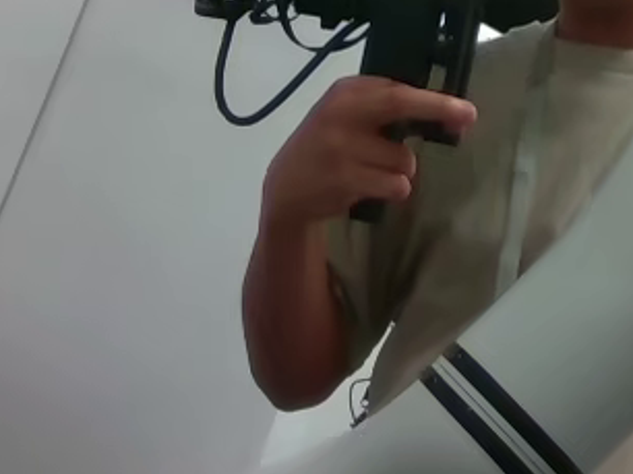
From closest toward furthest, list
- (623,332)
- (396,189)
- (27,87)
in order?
1. (623,332)
2. (396,189)
3. (27,87)

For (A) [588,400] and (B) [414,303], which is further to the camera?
(B) [414,303]

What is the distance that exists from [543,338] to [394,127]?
224 mm

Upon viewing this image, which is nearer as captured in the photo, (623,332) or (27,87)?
(623,332)

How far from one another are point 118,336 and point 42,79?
26.6 centimetres

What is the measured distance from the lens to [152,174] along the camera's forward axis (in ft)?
4.237

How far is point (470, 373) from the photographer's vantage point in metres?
0.507

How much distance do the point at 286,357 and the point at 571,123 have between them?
0.245m

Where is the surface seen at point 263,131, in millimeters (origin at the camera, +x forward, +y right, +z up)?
(1361, -57, 114)

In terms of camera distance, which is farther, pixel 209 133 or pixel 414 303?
pixel 209 133

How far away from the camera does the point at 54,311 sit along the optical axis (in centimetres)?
124.9

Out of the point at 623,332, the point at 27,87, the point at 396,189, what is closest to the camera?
the point at 623,332

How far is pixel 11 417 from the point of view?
1231 millimetres

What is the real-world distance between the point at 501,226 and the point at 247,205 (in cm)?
55.8

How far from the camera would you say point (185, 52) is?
1.301 m

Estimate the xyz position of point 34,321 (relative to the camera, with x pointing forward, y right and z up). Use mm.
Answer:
(1238, -270, -80)

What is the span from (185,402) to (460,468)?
0.842m

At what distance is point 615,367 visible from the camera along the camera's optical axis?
1.609 ft

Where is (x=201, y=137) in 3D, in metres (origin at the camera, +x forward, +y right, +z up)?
(1.317, -0.120, 0.104)

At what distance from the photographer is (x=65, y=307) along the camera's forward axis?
125.3 cm

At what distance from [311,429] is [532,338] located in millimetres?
941

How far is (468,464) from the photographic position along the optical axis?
504 mm

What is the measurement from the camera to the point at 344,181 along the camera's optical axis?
0.696 metres
